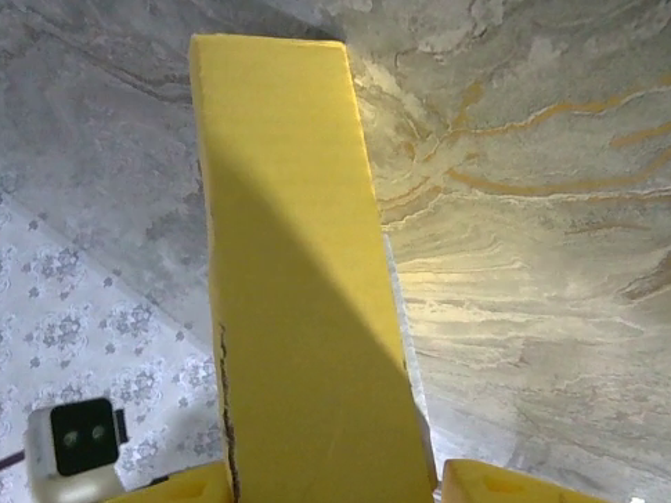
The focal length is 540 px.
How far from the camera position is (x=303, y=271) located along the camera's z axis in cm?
9.2

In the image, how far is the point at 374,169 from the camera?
145mm

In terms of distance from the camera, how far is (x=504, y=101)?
0.331 feet

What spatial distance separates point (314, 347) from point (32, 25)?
7.40 inches

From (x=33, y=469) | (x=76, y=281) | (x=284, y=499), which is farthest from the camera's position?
(x=76, y=281)

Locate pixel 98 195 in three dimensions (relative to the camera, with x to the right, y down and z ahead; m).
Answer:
(-0.161, -0.038, 0.371)

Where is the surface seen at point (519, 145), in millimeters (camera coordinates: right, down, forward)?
(36, -21, 107)

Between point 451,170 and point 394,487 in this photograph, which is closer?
point 394,487

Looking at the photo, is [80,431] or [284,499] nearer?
[284,499]

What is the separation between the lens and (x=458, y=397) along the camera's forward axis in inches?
10.13

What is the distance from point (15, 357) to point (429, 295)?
2.108 ft

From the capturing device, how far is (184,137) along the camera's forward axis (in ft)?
0.669

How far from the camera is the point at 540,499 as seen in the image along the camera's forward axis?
0.236 feet

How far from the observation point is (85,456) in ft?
1.023

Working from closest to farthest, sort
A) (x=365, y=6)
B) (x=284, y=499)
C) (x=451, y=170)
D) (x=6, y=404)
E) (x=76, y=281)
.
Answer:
(x=284, y=499), (x=365, y=6), (x=451, y=170), (x=6, y=404), (x=76, y=281)

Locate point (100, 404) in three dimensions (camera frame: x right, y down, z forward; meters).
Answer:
(-0.145, 0.094, 0.329)

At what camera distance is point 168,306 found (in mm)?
632

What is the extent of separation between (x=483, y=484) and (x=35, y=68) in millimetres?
251

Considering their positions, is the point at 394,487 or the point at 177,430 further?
the point at 177,430

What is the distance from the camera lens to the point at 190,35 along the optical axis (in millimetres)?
147

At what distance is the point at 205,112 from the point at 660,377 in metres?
0.132

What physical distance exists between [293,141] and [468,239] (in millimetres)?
63
